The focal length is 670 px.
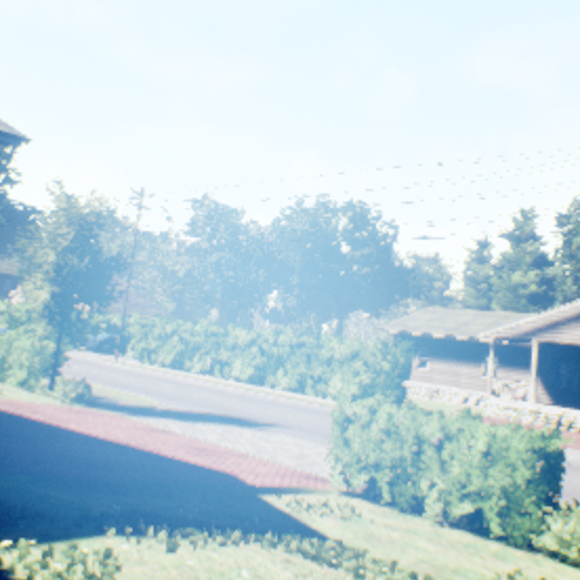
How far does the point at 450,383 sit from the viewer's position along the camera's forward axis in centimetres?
4708

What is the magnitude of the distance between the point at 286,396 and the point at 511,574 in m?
25.4

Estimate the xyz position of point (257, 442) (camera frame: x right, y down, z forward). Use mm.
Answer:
(-902, 3956, 18418)

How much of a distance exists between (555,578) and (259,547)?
4.79 metres

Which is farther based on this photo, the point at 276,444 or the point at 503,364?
the point at 503,364

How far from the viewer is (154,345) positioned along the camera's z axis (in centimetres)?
4607

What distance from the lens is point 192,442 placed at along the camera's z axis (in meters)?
17.0

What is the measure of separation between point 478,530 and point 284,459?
18.2 ft

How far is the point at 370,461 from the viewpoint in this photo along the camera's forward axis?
13136 millimetres

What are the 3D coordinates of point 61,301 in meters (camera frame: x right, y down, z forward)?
(-7.46, 0.32, 21.78)

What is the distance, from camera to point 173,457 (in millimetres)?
13620

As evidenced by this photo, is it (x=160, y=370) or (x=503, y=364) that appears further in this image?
(x=503, y=364)

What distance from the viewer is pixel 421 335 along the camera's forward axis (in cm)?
4904

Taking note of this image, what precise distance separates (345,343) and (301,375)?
4.42 m

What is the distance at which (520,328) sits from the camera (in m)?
39.0

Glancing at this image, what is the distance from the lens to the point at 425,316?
51958 millimetres

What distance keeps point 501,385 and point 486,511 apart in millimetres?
29380

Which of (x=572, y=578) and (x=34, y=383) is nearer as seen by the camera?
(x=572, y=578)

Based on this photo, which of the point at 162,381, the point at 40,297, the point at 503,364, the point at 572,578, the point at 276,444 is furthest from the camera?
the point at 503,364

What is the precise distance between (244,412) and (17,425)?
12253mm

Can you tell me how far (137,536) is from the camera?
249 inches

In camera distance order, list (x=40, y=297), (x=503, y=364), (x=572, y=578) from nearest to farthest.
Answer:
1. (x=572, y=578)
2. (x=40, y=297)
3. (x=503, y=364)

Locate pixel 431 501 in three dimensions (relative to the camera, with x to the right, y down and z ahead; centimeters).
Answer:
(240, 355, 1216)
